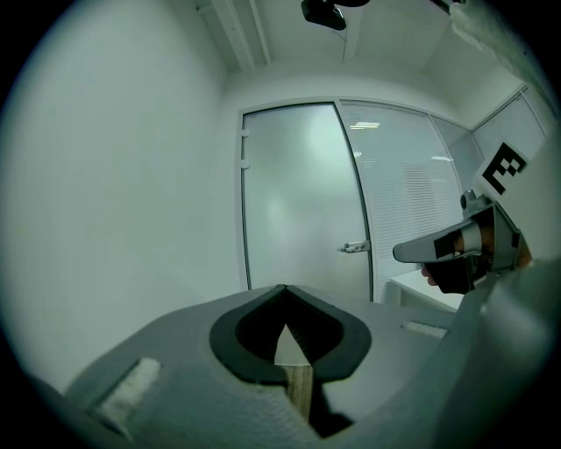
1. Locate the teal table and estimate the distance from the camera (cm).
I can't spot any teal table.
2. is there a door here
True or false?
True
